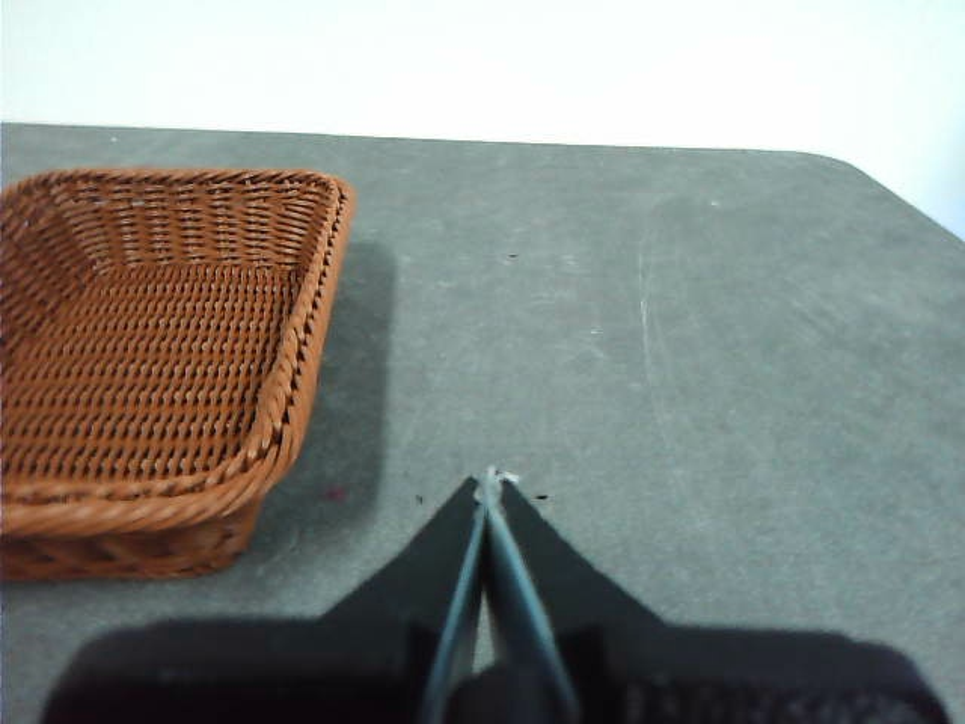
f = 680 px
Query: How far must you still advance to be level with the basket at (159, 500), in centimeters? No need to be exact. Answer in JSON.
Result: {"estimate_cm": 7}
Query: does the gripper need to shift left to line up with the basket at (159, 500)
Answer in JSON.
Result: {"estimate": true}
